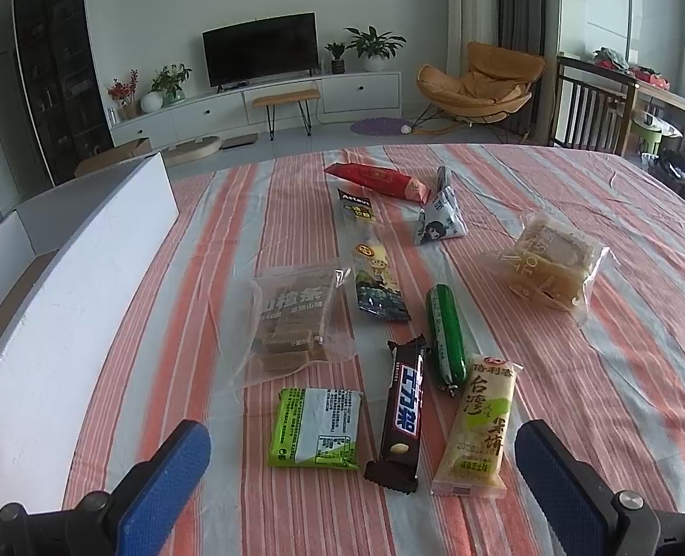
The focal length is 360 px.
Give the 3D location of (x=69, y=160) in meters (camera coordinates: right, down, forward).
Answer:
(-2.470, -1.153, 2.477)

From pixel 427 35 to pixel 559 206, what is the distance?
2.73 meters

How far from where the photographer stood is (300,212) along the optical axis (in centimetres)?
43.2

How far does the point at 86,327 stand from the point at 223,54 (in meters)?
2.83

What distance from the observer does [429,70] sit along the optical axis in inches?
74.86

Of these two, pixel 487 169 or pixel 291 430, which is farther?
pixel 487 169

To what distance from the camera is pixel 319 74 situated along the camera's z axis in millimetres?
2506

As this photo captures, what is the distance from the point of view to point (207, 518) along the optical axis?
0.16 metres

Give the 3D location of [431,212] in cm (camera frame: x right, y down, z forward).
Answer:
(8.9, -6.7, 35.5)

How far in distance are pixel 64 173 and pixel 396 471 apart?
12.115 feet

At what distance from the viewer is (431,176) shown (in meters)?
0.50

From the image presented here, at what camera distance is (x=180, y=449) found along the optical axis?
0.269 feet

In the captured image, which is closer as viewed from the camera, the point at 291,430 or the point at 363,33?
the point at 291,430

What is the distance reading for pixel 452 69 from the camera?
7.841 ft

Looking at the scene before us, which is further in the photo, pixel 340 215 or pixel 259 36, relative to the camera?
pixel 259 36

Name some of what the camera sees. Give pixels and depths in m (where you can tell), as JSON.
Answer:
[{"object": "white open box", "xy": [39, 290]}, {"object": "dark chocolate bar", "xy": [403, 414], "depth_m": 0.192}, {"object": "red pack", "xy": [376, 181], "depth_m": 0.440}, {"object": "green sausage", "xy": [444, 333], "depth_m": 0.236}, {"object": "bagged bread", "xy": [552, 259], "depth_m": 0.256}, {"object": "yellow rice-cake pack", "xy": [477, 429], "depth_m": 0.183}]

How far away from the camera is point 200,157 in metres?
2.38

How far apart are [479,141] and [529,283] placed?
2.19m
